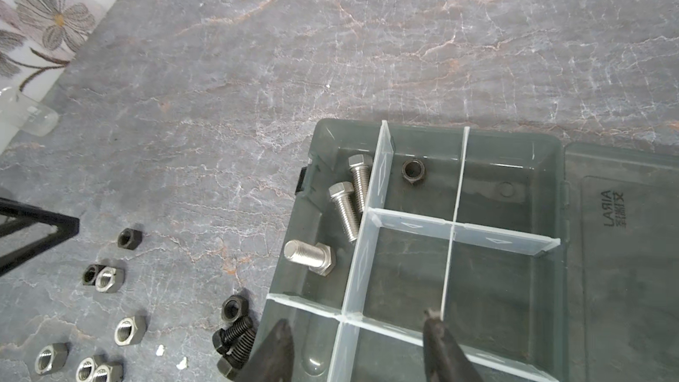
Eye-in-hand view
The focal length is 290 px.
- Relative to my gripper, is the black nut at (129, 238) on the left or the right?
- Left, as far as I can tell.
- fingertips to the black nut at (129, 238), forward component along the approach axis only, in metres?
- Close to 0.208m.
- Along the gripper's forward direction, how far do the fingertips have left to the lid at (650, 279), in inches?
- Estimated 3.6in.
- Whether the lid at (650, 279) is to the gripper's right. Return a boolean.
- true
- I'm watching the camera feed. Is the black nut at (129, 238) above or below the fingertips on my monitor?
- In the photo, the black nut at (129, 238) is above the fingertips.
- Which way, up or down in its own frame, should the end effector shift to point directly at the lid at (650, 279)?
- It's down.
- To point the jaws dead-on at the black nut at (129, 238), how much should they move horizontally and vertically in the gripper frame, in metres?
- Go 0.261m to the left and 0.131m down.
